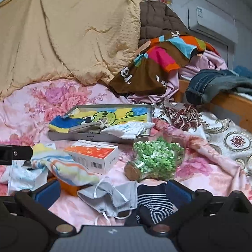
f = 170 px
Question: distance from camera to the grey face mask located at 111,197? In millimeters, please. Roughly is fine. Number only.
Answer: 256

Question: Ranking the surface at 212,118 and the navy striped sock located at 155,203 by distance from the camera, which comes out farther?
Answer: surface at 212,118

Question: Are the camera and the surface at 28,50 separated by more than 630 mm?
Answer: yes

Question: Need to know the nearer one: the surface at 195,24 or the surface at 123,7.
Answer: surface at 123,7

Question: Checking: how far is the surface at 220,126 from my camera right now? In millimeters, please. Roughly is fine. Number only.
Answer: 430

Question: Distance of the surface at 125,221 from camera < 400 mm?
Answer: yes

